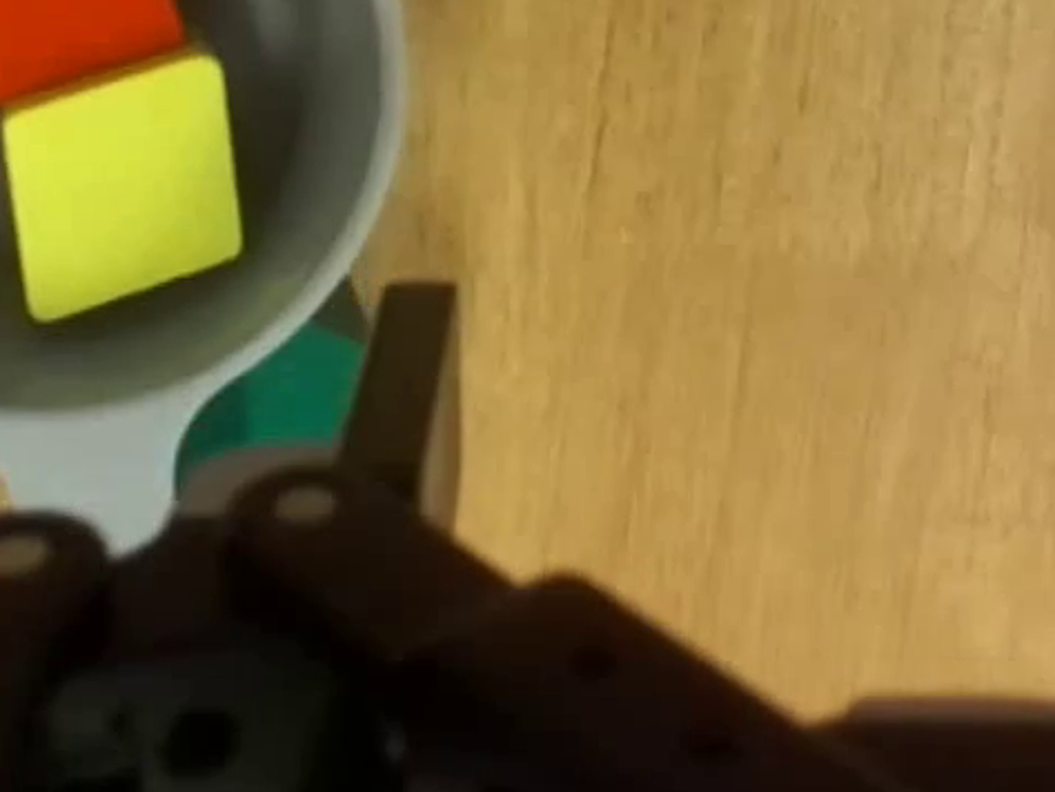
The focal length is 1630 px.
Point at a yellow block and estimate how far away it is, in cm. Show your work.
Position in the image: (121, 152)
Edges: (13, 219), (229, 150)
Apparent size = sqrt((229 - 13)^2 + (219 - 150)^2) = 227 px
True size: about 2.9 cm
Distance = focal length * true size / apparent size = 1630 * 2.9 / 227 = 20.8 cm
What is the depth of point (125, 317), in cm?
22.4
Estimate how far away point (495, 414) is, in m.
0.276
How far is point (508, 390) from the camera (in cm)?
27.6
